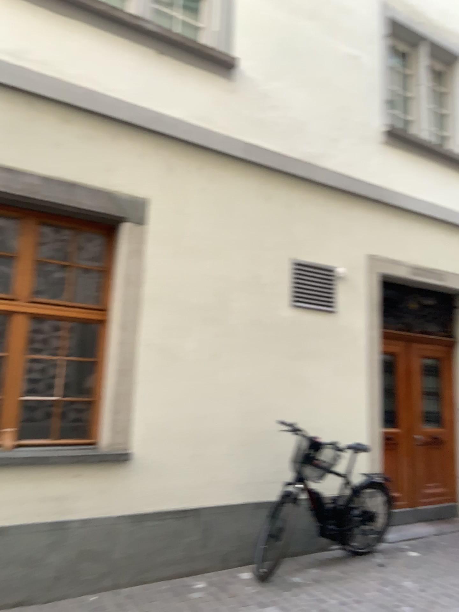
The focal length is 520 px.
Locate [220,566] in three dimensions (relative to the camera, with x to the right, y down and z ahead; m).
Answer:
(-0.09, 2.19, 4.32)

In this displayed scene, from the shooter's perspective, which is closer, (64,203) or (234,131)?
(64,203)

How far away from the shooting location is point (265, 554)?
4.53 metres

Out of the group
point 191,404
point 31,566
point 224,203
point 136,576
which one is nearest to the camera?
point 31,566

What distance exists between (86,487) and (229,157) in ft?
10.3

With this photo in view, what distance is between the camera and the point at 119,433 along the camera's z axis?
13.3 ft

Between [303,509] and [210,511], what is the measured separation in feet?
2.74

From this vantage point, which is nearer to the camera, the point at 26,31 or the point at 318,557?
the point at 26,31

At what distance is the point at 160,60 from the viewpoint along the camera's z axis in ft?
15.4

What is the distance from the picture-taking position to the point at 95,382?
13.6ft

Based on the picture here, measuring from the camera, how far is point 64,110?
4.11 m

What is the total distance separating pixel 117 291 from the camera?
13.7ft

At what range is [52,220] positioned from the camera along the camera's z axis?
14.3ft

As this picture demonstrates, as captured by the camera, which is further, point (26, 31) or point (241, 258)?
point (241, 258)

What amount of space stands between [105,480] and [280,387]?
1.81 m

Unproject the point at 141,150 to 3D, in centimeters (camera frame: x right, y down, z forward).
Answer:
(-77, -132, 445)

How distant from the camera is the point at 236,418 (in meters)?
4.65

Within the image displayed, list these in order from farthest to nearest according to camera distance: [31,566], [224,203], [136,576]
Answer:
[224,203]
[136,576]
[31,566]

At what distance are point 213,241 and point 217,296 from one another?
0.51m

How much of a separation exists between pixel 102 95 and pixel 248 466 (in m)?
3.42

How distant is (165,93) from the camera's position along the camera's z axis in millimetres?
4645

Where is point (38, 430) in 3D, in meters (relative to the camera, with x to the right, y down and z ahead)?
(-1.48, 0.97, 3.98)

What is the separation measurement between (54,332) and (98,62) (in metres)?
2.27
